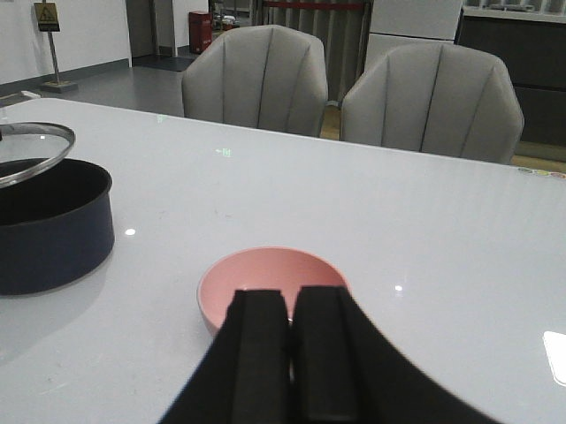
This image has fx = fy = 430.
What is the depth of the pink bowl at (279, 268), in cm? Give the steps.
Physical size ≈ 13.2 cm
Edge pixels: (197, 299), (335, 268)
Size in the image = √((335 - 197)² + (299 - 268)²) = 141 px
Distance = focal length · physical size / size in the image = 430 · 13.2 / 141 = 40.3 cm
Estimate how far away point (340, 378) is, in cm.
7.7
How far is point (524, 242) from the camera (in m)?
0.598
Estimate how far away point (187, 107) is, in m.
1.408
